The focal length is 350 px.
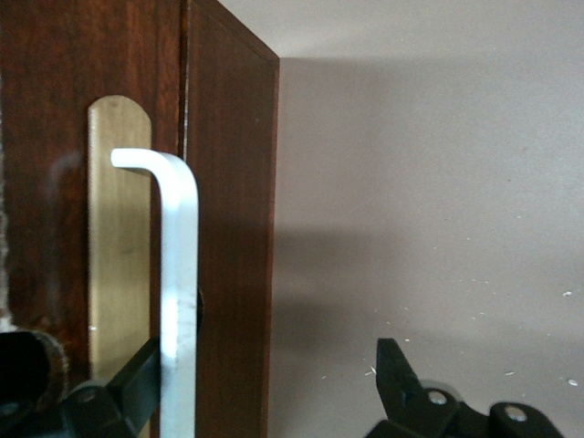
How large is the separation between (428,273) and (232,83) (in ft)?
0.589

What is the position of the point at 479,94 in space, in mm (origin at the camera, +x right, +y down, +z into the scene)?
(118, -82, 225)

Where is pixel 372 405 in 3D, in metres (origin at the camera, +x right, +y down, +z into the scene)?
(0.059, 0.137, 0.264)

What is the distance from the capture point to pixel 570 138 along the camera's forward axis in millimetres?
208

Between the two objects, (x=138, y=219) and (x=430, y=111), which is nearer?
(x=138, y=219)

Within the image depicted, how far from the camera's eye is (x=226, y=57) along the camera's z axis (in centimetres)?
20.9

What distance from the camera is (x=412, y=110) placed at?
24.1 centimetres

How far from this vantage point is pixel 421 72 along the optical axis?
23.8 cm

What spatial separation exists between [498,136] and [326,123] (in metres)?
0.116

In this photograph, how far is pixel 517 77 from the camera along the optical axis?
0.217 m

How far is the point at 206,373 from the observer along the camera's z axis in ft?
0.688

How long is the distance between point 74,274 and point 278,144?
0.187 m

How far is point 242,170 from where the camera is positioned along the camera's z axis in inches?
9.26

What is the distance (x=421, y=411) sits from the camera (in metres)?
0.100

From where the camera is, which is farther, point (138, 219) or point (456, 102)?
point (456, 102)

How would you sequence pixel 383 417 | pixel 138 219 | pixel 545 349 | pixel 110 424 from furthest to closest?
1. pixel 383 417
2. pixel 545 349
3. pixel 138 219
4. pixel 110 424

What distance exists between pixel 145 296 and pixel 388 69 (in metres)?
0.211

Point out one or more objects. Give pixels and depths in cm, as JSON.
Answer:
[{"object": "white bar", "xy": [180, 302], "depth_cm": 13.1}]
